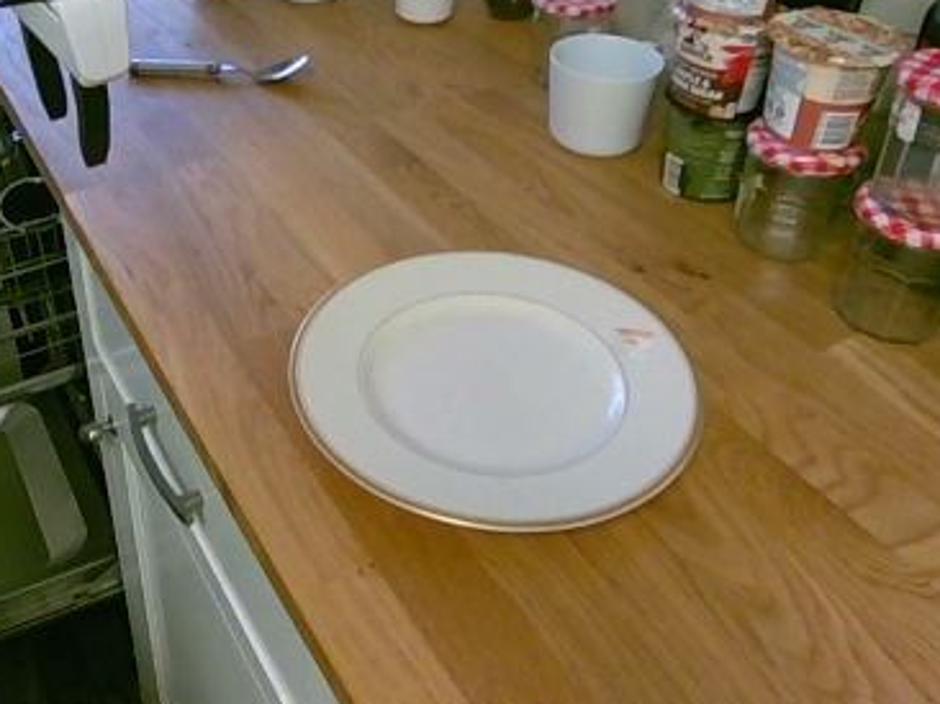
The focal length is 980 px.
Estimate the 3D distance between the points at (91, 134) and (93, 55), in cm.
10.4
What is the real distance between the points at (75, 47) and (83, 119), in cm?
9.4
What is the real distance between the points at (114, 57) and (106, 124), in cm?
9.3
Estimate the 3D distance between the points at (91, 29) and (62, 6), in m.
0.025
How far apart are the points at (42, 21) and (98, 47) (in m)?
0.080
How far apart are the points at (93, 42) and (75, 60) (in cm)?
1.8
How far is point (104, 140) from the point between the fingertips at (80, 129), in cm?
5.1
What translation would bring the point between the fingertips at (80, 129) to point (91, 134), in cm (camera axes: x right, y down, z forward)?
2.1, 0.8, -5.2
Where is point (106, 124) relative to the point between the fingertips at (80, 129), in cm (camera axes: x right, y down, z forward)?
3.3, 0.0, -5.0
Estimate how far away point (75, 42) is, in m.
0.669
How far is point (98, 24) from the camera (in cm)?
67.2
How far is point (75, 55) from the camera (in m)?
0.674
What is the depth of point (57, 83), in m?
0.832
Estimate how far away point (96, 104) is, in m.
0.750
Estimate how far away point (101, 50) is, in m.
0.680
